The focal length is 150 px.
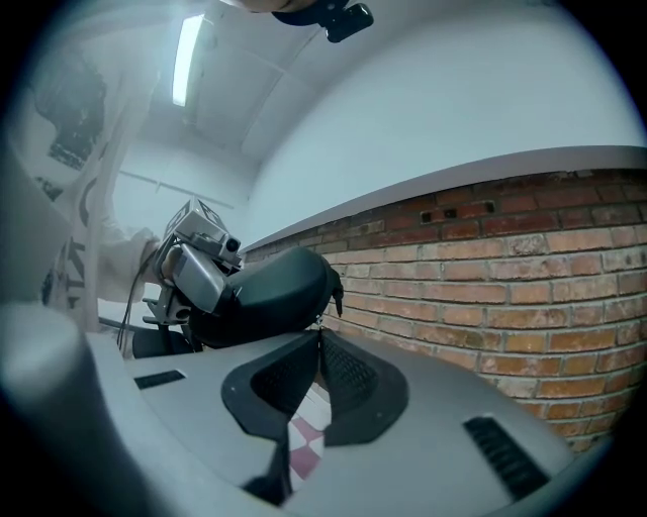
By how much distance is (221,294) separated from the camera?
3.62 inches

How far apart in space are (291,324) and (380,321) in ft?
1.518

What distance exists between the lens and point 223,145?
6.215ft

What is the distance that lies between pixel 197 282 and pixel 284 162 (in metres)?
1.537

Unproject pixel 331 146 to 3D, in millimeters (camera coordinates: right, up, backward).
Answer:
(35, 599, -719)

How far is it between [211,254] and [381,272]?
0.495 metres

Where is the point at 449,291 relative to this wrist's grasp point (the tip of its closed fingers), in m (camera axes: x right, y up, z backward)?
(0.344, -0.038, -0.236)

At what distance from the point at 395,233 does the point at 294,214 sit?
0.572 metres

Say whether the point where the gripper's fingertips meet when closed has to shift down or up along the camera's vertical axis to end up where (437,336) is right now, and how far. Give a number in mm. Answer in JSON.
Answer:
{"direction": "down", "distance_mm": 161}

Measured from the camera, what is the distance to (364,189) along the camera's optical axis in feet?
1.583

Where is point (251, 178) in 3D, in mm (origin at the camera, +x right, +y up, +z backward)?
(-1218, 1325, -2233)

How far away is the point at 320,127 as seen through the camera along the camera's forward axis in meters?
0.887

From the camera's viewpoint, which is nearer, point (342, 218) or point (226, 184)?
point (342, 218)

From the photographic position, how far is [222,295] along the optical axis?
93 mm

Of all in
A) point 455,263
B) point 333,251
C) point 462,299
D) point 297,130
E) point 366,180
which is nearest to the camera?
point 462,299

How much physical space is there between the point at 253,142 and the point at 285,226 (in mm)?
2012

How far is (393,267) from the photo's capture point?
1.605ft

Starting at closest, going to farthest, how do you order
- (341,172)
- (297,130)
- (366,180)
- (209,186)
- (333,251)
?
(366,180) < (341,172) < (333,251) < (297,130) < (209,186)

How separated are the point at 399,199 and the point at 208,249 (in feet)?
1.706

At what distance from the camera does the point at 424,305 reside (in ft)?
1.263

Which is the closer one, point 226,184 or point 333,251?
point 333,251

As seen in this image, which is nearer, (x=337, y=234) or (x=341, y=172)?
(x=341, y=172)

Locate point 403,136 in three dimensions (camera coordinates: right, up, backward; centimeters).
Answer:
(25.9, 39.6, -39.0)

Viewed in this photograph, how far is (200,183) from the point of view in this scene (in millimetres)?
1753

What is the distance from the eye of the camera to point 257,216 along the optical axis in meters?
1.552

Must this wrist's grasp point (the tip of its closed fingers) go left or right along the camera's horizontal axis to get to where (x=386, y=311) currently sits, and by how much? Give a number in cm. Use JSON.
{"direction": "right", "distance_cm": 21.0}

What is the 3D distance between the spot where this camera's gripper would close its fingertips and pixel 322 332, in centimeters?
0.6
